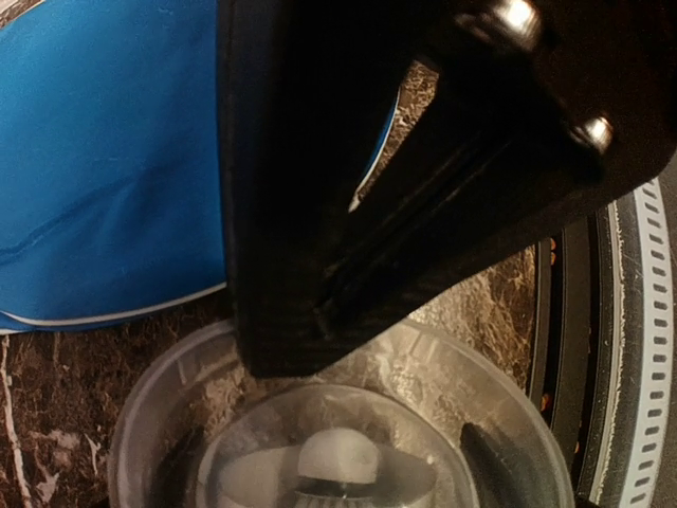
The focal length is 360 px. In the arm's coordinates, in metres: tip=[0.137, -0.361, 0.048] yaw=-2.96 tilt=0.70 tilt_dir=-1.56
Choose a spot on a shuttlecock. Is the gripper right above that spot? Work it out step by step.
Shuttlecock: at (340, 459)
Going straight down, the gripper lands at: (325, 427)
Offset right in the picture ~ 0.005 m
Offset up in the picture ~ -0.012 m
Picture right, in the arm's axes = (cos(yaw), sin(yaw)) = (cos(-2.96), sin(-2.96)) = (-0.984, -0.181)
Picture up, in the arm's axes = (-sin(yaw), cos(yaw)) = (0.181, -0.984)
Move = offset right * picture right + offset up * picture up = 0.005 * (-0.984, -0.181) + (-0.012) * (0.181, -0.984) = (-0.007, 0.011) m
Goal = tip + move = (0.137, -0.361) + (-0.007, 0.011) = (0.130, -0.350) m
Length of the move = sqrt((-0.007)**2 + 0.011**2) = 0.013 m
Lined up (within 0.02 m)? 0.013 < 0.02, so yes
